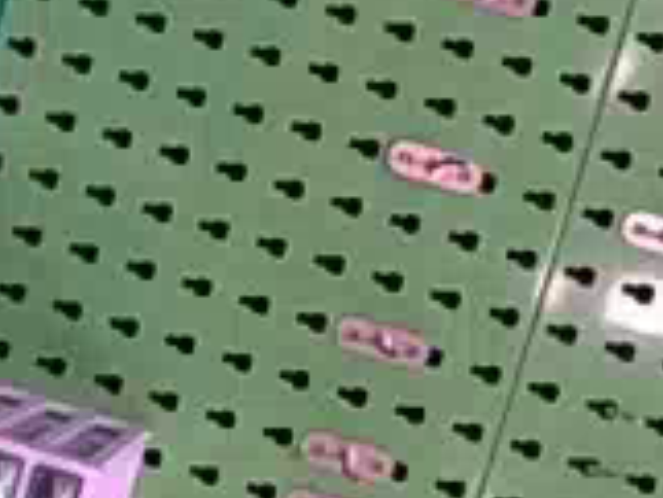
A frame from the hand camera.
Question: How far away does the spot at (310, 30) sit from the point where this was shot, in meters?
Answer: Approx. 0.741 m

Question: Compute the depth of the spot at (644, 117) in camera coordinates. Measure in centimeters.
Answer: Approx. 73.1 cm

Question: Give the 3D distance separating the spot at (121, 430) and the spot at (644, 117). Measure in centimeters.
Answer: Approx. 49.5 cm

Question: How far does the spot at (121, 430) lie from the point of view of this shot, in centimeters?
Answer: Approx. 71.2 cm

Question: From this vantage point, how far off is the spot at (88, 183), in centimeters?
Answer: Approx. 74.3 cm

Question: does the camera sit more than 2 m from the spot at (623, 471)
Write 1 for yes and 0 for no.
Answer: 0

